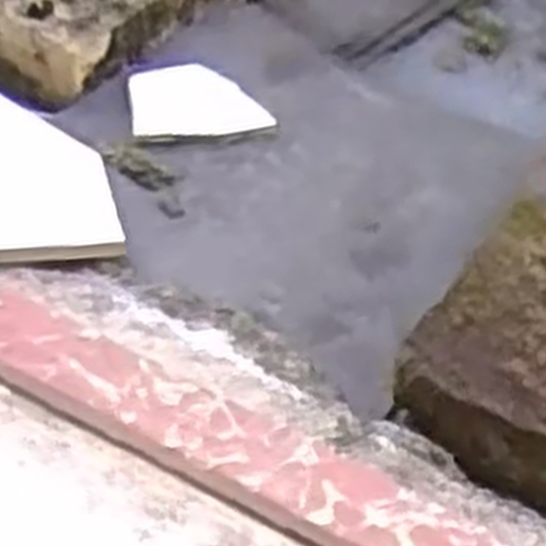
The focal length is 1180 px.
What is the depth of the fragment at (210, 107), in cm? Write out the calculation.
Endpoints: (131, 128), (275, 118)
True size ≈ 7.6 cm
Size in the image = √((275 - 131)² + (128 - 118)²) = 144 px
Distance from the camera = focal length × true size / size in the image = 1180 × 7.6 / 144 = 62.3 cm
